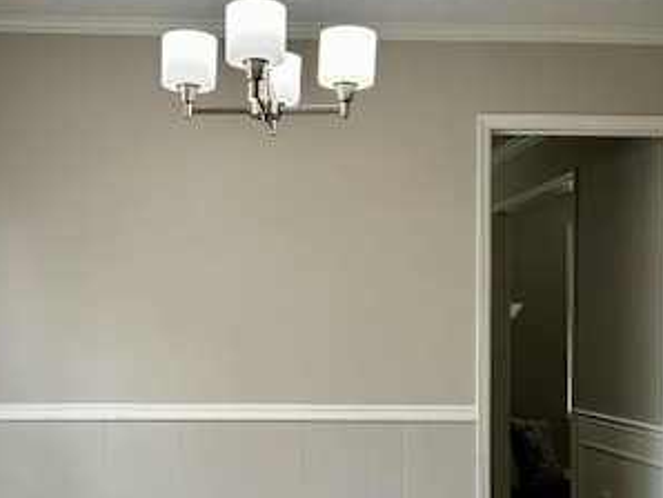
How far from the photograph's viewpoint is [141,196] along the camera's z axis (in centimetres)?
373

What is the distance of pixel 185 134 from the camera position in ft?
12.4

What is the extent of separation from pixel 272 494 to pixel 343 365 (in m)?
0.61

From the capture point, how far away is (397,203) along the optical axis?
3853mm

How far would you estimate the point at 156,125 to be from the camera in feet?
12.3

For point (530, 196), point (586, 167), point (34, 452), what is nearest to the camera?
point (34, 452)

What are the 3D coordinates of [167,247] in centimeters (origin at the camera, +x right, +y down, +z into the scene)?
(-68, 0, 372)

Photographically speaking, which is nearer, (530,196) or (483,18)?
(483,18)

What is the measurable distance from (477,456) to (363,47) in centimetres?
200

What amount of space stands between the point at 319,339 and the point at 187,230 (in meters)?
0.71

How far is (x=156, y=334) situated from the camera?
368 cm

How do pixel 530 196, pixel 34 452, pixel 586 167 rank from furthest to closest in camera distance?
pixel 530 196 > pixel 586 167 > pixel 34 452

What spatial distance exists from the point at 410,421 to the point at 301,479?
0.51 meters

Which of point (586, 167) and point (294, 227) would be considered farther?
point (586, 167)

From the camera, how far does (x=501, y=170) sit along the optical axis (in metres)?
6.47

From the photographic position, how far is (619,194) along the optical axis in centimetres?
456

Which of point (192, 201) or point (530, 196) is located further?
point (530, 196)

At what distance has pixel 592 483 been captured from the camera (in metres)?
4.76

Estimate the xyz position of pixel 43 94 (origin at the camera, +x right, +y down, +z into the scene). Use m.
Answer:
(-1.19, -0.63, 3.71)

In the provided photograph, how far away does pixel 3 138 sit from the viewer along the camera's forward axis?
3.67 m

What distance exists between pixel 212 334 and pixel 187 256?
1.11 feet

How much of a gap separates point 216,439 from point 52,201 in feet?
3.90

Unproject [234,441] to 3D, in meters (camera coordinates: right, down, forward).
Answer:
(-0.40, 0.79, 3.67)
